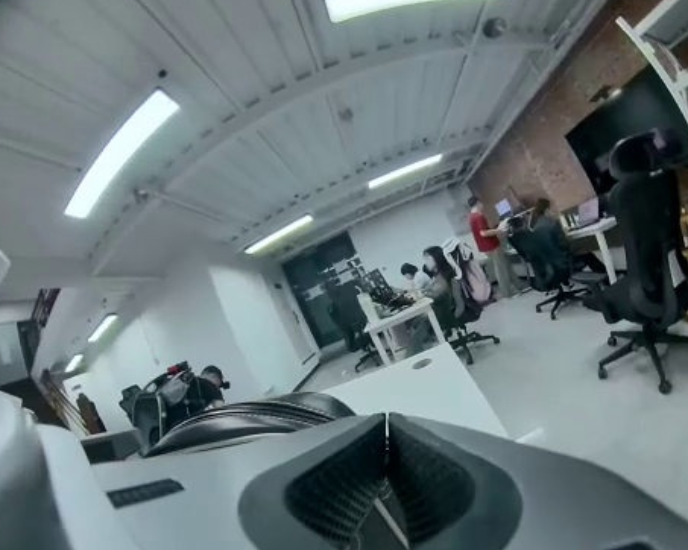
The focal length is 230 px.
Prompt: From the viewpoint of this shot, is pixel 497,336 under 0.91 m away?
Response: No.

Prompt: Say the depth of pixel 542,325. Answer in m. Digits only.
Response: 1.62

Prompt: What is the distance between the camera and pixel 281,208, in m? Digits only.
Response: 3.70

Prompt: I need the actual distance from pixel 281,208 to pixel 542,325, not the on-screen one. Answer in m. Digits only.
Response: 3.87

